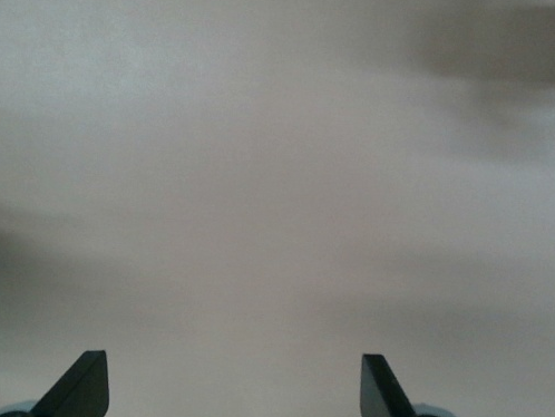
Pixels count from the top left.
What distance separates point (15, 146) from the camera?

approximately 0.578 metres

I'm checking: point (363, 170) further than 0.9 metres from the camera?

no

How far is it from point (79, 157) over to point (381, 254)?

approximately 0.435 metres

